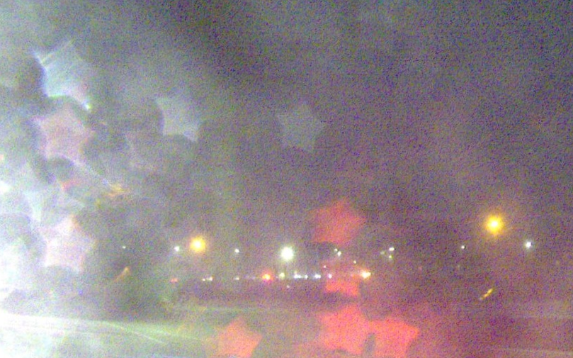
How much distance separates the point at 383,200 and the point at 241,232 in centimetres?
1252

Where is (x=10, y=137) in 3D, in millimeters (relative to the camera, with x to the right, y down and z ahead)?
(-7100, -951, 19987)

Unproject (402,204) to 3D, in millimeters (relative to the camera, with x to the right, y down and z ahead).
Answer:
(3526, 744, 21199)

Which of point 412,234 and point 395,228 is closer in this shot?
point 412,234

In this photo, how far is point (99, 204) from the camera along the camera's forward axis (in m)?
32.0

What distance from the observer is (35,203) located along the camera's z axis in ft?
102

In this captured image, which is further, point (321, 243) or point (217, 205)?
point (321, 243)

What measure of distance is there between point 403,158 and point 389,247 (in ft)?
9.52

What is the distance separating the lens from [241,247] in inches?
412

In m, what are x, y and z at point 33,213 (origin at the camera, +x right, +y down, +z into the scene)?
(-9.97, 1.42, 30.10)

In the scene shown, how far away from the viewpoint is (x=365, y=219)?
64.5 ft

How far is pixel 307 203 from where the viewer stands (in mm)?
21847

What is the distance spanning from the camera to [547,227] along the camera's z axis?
34.9 ft

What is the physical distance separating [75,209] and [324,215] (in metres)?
14.6

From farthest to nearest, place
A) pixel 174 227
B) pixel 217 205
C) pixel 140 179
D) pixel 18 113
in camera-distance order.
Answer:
pixel 174 227 > pixel 18 113 > pixel 217 205 > pixel 140 179

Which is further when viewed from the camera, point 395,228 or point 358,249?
point 395,228

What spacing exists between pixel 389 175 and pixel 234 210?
38.7ft

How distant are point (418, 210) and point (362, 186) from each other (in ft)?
8.21

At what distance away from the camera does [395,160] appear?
72.4 feet

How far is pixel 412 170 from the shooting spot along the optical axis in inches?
861

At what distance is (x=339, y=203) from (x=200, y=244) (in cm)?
831

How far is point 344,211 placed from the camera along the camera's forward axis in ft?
70.7

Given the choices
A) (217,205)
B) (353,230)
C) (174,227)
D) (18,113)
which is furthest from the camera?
(174,227)
